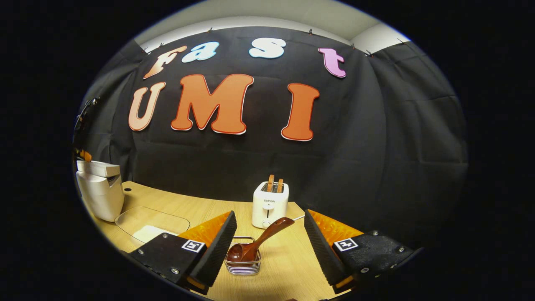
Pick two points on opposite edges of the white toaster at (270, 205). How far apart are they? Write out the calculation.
Actual size ≈ 11.1 cm
Opposite edges: (252, 203), (287, 207)
Apparent size = √((287 - 252)² + (207 - 203)²) = 35 px
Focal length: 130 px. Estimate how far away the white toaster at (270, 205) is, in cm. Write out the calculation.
Depth = focal length × actual size / apparent size = 130 × 11.1 / 35 = 41.2 cm
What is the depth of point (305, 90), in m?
0.57
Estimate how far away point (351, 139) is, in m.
0.61
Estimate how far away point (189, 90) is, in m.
0.47
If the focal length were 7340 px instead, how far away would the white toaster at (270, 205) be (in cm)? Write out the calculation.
Depth = focal length × actual size / apparent size = 7340 × 11.1 / 35 = 2327.8 cm
